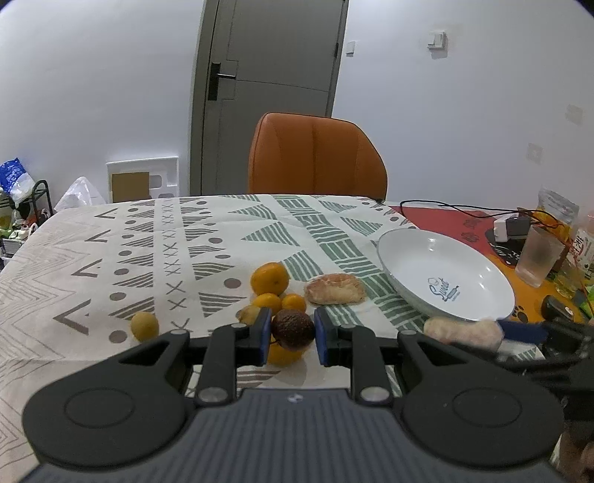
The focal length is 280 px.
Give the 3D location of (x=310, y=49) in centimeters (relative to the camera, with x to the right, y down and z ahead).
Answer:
(10.0, -123.0, 139.4)

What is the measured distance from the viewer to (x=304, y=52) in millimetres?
1396

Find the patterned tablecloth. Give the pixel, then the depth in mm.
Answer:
(149, 242), 336 mm

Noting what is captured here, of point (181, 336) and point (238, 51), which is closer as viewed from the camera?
point (181, 336)

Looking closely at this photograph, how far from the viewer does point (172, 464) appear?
3.5 centimetres

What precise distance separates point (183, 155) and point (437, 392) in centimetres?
169.4

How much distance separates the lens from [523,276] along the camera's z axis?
0.394 meters

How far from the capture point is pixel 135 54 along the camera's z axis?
1.062m

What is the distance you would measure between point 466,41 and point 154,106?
1566 mm

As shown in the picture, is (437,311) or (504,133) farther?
(504,133)

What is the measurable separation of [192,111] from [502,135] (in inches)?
59.60

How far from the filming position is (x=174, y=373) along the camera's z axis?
0.071 meters

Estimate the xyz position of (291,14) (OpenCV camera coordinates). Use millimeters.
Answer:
(-15, -1420, 1231)

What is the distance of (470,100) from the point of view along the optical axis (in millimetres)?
742

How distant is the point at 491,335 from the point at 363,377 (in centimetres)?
15.6

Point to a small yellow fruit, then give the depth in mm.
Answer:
(145, 326), 200 mm

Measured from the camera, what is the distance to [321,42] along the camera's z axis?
1.386 m

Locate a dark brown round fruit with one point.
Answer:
[292, 329]

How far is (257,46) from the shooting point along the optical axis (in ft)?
4.240

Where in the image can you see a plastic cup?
[538, 256]

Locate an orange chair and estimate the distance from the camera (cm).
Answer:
(316, 156), 82.1 cm

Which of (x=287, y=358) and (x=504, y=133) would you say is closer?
(x=287, y=358)
